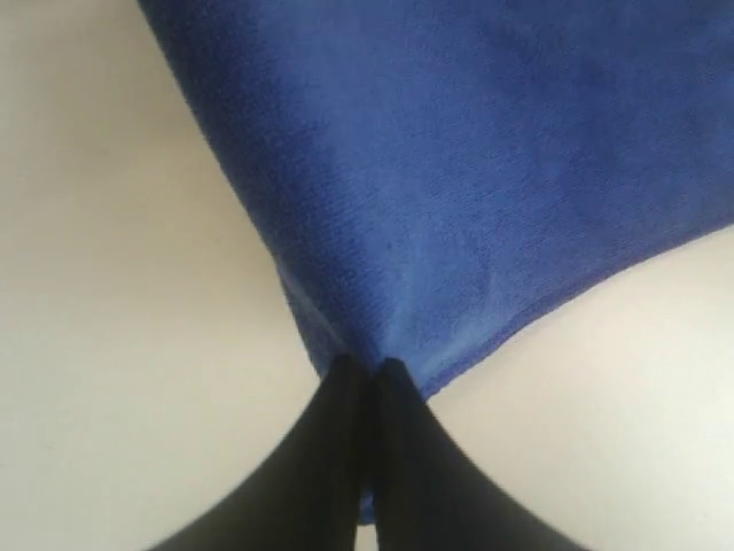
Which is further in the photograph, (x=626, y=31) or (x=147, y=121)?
(x=626, y=31)

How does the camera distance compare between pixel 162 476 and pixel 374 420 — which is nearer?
pixel 374 420

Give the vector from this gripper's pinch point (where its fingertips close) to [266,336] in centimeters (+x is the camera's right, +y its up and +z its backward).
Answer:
(-3.5, 0.1, -8.2)

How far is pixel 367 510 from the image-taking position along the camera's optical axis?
11.1 cm

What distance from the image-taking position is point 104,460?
19.6 cm

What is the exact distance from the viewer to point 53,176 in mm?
187

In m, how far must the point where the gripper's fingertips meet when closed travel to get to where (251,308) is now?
0.091

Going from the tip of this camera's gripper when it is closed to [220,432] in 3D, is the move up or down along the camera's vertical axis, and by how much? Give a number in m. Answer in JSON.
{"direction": "down", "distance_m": 0.032}

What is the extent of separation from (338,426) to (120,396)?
13.6 centimetres

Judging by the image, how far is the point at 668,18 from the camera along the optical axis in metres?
0.229

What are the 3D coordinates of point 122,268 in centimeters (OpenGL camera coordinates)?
(-8.3, -0.6, -19.3)

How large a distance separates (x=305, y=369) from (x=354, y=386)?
0.108 m

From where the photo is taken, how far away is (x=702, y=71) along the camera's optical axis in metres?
0.231

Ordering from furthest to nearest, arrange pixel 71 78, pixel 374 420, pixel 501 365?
pixel 501 365
pixel 71 78
pixel 374 420

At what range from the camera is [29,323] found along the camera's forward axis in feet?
0.621

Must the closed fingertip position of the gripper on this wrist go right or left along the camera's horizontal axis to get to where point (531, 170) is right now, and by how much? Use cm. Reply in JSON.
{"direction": "right", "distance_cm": 6.2}

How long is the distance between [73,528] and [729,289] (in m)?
0.263

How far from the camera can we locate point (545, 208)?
20.9cm

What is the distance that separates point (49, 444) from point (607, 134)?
0.229 meters

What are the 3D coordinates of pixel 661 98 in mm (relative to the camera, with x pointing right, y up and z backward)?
(117, 60, -226)

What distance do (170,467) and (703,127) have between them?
241mm

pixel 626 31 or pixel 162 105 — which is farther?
pixel 626 31

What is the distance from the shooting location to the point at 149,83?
191 millimetres

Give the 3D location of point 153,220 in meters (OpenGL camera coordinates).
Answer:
(-0.073, 0.010, -0.194)

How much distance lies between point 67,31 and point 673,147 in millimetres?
223

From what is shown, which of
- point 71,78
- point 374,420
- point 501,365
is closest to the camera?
point 374,420

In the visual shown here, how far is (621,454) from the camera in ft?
0.752
